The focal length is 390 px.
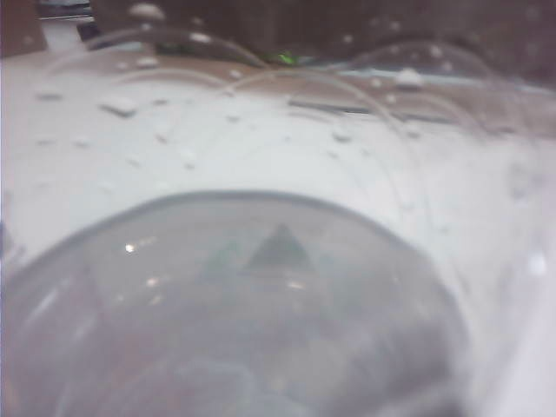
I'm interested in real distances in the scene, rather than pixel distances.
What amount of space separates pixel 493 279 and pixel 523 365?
2.22 inches

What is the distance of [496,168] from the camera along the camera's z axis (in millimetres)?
333

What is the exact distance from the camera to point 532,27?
1.436ft

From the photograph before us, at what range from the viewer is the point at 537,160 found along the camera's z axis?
34.3cm

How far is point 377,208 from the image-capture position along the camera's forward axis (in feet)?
0.966

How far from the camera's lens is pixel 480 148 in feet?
1.193

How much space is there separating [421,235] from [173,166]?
0.721 ft

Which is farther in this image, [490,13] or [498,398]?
[490,13]

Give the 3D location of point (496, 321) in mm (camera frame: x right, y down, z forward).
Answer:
(111, 59, 207)

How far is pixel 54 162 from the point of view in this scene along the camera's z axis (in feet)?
1.180

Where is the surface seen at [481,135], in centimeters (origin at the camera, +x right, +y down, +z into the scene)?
(19.4, -7.0, 38.7)

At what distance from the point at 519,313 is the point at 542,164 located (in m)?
0.184

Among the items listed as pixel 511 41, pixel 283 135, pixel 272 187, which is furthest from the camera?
pixel 511 41

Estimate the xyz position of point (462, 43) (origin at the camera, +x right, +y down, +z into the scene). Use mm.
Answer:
(215, -196, 476)

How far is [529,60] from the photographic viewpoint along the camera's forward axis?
459 millimetres

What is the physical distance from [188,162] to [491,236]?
0.827 ft

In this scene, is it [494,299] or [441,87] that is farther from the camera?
[441,87]

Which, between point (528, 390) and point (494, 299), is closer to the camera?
point (528, 390)

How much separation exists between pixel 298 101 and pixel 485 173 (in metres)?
0.231

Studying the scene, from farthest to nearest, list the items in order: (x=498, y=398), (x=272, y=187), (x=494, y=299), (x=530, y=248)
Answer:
(x=272, y=187), (x=530, y=248), (x=494, y=299), (x=498, y=398)

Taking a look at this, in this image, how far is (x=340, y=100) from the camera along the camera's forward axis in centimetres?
47.5

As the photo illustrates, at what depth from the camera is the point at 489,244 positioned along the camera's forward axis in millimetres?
256

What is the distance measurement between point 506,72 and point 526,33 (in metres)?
0.048
